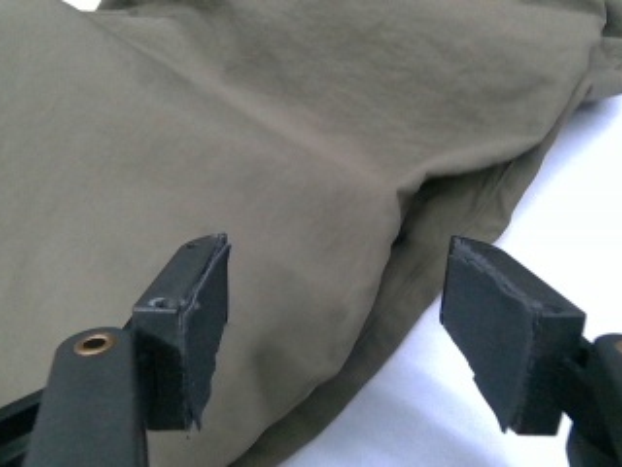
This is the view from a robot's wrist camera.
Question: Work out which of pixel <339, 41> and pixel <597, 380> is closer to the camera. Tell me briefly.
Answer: Closer: pixel <597, 380>

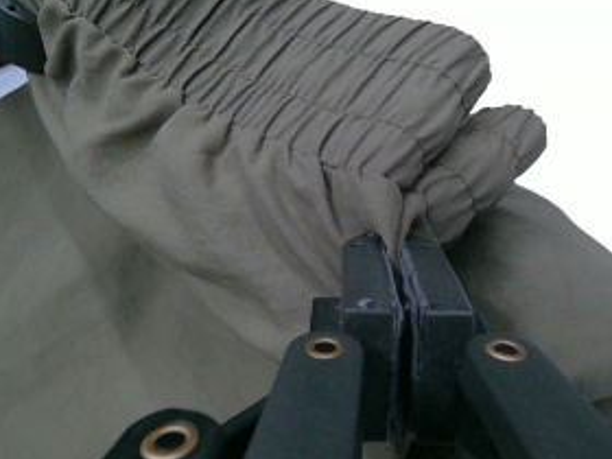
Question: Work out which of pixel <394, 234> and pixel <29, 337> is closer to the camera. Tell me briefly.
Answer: Closer: pixel <394, 234>

